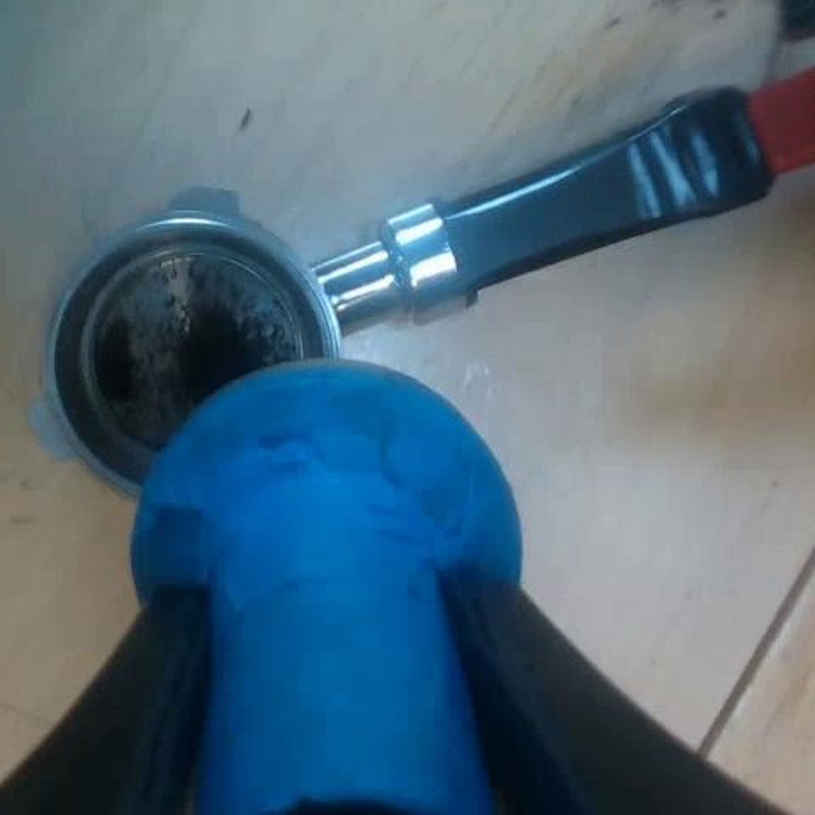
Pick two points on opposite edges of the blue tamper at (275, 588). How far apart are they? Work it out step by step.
Actual size: about 4.3 cm
Opposite edges: (136, 588), (517, 588)
Apparent size = 517 - 136 = 381 px
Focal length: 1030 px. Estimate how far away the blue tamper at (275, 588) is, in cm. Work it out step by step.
Depth = focal length * actual size / apparent size = 1030 * 4.3 / 381 = 11.6 cm
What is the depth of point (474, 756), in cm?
9.4
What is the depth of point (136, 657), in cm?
9.9
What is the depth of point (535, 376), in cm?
25.3
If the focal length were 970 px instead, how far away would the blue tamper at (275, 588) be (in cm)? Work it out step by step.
Depth = focal length * actual size / apparent size = 970 * 4.3 / 381 = 10.9 cm
